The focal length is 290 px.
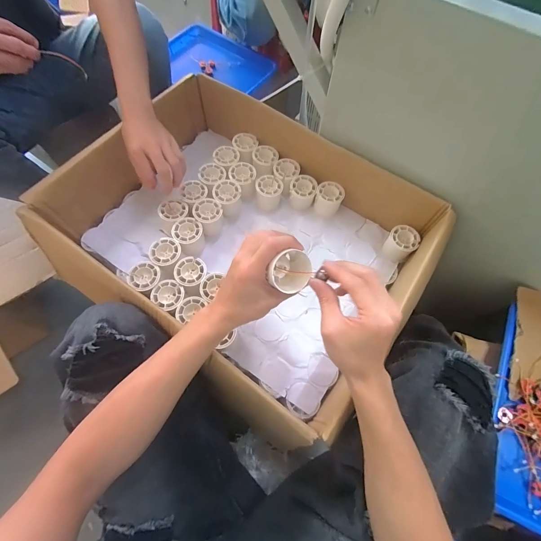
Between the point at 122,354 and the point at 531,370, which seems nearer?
the point at 122,354

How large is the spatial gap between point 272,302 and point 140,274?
27.4 centimetres

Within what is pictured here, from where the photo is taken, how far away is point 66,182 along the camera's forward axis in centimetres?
50.3

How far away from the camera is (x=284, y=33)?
1.518 feet

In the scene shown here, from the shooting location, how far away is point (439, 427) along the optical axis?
0.344 metres

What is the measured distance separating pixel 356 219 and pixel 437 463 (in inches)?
16.91

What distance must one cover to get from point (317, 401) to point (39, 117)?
3.166 ft

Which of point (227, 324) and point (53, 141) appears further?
point (53, 141)

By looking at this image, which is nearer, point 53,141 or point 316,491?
point 316,491

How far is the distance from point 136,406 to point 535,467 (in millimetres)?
559

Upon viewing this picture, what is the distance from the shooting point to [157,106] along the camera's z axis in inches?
23.37

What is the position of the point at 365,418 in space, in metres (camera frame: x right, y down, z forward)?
(0.099, 0.153, 0.306)

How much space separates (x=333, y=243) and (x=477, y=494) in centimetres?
41.7

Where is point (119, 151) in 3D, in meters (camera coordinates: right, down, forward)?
(-0.287, -0.227, 0.560)

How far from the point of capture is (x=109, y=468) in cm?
30.5

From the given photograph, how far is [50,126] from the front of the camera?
0.798 m

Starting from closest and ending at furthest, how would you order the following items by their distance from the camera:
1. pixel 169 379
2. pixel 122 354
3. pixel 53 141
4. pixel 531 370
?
1. pixel 169 379
2. pixel 122 354
3. pixel 531 370
4. pixel 53 141

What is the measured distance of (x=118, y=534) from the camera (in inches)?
14.33

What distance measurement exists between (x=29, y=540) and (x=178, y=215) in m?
0.454

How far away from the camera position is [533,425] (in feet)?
1.446

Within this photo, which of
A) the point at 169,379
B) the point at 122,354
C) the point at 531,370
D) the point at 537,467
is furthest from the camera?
the point at 531,370

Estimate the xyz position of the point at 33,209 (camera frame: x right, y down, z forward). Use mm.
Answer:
(-386, -99, 480)

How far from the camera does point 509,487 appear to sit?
1.417 ft
